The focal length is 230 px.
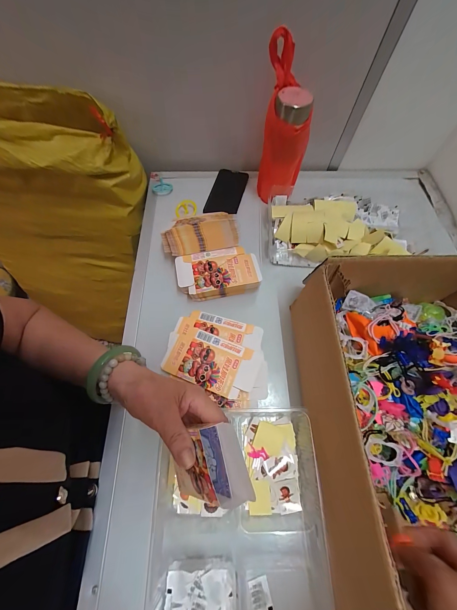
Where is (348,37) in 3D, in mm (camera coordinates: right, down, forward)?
(194, -434, 381)

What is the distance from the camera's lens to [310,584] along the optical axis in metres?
0.288

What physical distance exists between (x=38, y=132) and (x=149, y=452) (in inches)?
22.28

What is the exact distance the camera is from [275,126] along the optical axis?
0.427m

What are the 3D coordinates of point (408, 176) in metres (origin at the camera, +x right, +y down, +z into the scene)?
(0.461, -0.328, 0.600)

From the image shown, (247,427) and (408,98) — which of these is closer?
(247,427)

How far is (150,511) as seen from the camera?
1.172 ft

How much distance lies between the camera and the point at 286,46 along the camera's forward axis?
0.365 meters

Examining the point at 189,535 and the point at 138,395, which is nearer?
the point at 138,395

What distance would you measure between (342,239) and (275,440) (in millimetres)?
388

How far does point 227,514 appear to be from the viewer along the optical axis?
322 millimetres

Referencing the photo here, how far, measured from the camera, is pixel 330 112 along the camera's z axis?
486 millimetres

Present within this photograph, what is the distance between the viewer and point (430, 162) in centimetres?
59.0

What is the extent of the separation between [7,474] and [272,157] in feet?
2.005

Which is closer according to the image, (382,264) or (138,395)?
(138,395)

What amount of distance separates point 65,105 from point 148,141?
0.166 metres

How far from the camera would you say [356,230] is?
1.543 ft

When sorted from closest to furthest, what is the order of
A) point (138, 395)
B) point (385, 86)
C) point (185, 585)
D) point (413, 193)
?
point (138, 395), point (185, 585), point (385, 86), point (413, 193)

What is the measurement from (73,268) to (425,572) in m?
0.887

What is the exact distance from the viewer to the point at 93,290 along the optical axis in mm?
789

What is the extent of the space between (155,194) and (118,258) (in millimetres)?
207

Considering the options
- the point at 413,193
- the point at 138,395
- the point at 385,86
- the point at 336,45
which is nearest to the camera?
the point at 138,395

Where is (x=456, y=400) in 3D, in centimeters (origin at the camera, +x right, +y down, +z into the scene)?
(29.6, 12.4, 30.5)
